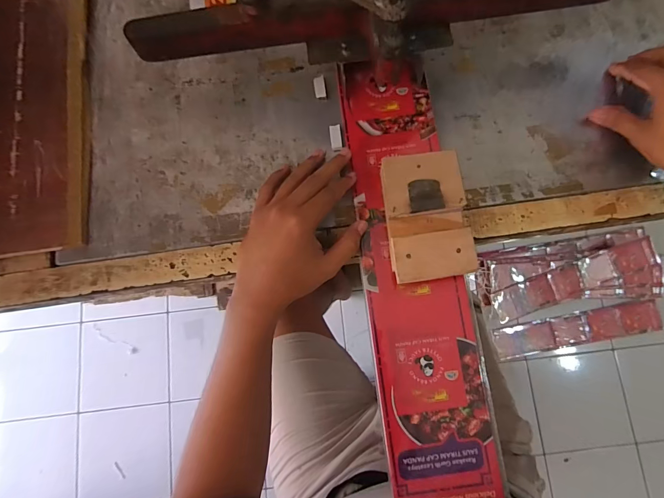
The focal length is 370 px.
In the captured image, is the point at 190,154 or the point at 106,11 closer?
the point at 190,154

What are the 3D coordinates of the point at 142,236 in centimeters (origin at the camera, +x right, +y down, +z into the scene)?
(-20.4, -1.1, 41.9)

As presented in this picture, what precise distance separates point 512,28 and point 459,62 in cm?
8.0

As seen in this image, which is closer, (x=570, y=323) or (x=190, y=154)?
(x=190, y=154)

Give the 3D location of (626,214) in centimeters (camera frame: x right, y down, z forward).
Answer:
(32.5, -3.8, 38.2)

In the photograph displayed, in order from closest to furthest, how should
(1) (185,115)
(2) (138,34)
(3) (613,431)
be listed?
(2) (138,34)
(1) (185,115)
(3) (613,431)

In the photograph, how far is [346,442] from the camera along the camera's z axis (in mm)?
520

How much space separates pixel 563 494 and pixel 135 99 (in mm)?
1508

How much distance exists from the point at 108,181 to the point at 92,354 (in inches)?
43.97

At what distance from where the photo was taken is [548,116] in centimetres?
41.1

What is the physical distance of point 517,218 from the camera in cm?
38.8

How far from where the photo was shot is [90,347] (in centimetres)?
129.8

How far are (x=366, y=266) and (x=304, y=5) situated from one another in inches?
10.27

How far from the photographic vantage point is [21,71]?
477mm

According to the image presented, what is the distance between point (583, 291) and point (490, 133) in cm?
101.9

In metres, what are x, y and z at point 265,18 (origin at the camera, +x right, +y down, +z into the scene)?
(-0.061, -0.218, 0.371)

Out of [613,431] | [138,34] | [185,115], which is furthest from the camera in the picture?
[613,431]

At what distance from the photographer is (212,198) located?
1.380ft

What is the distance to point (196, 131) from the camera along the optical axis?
447 millimetres

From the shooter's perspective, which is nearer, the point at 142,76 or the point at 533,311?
the point at 142,76

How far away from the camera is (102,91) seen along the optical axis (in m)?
0.47

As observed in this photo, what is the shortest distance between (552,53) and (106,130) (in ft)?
1.74

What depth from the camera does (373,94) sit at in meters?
0.44
